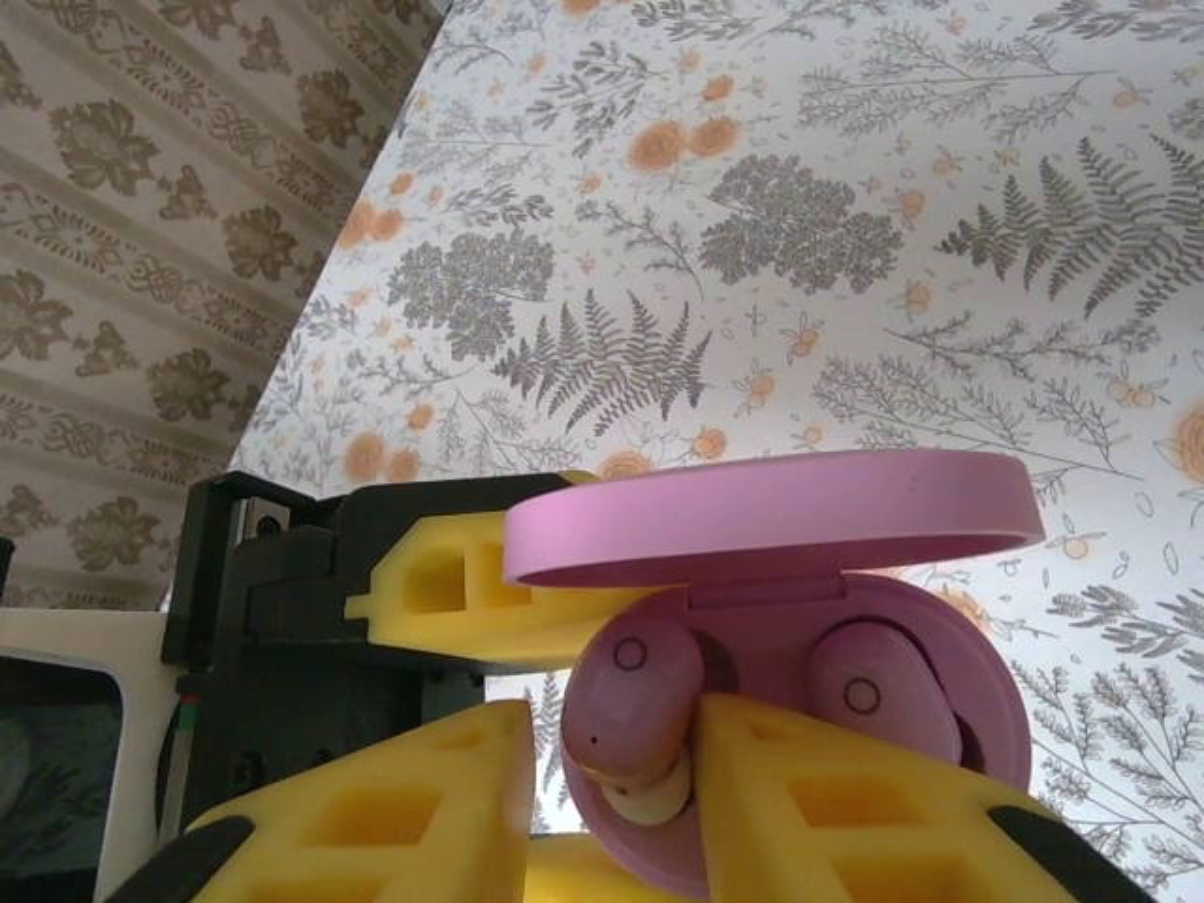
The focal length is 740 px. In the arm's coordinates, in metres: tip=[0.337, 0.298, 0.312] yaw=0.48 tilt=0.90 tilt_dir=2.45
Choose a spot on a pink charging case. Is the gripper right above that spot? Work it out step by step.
Pink charging case: at (770, 510)
Spot straight below the gripper: (616, 730)
Gap right in the image ≈ 0.028 m
Gap up in the image ≈ 0.018 m
Image right, in the arm's axes = (cos(yaw), sin(yaw)) = (cos(0.48), sin(0.48)) = (0.887, 0.462)
Image up, in the arm's axes = (-sin(yaw), cos(yaw)) = (-0.462, 0.887)
Move = gap right × image right + gap up × image up = 0.028 × (0.887, 0.462) + 0.018 × (-0.462, 0.887) = (0.017, 0.029) m
New position = tip + move = (0.337, 0.298) + (0.017, 0.029) = (0.354, 0.327) m
Length of the move = √(0.017² + 0.029²) = 0.034 m
Lined up (within 0.02 m)? 0.034 ≥ 0.02, so no
